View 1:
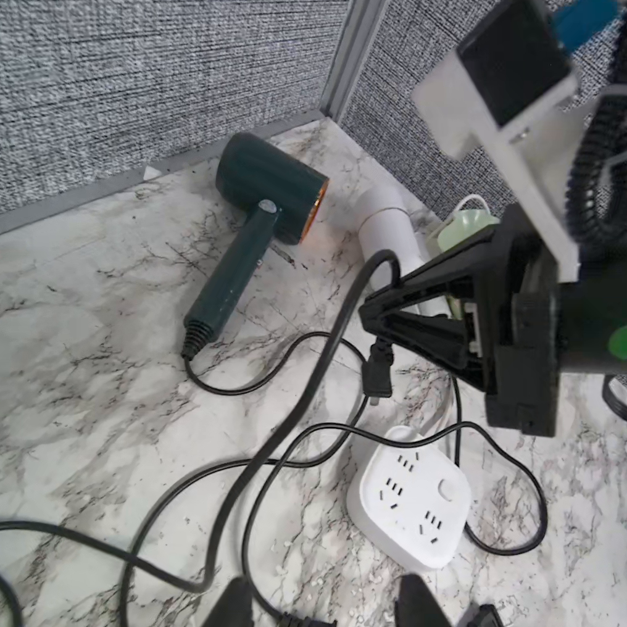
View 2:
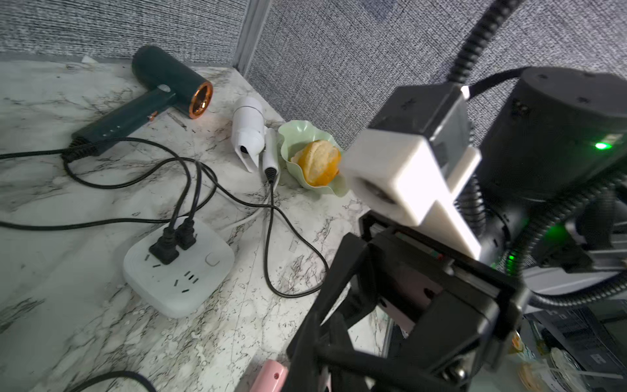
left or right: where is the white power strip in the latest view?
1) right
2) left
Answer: 2
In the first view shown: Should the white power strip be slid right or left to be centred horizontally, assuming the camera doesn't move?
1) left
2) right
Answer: 1
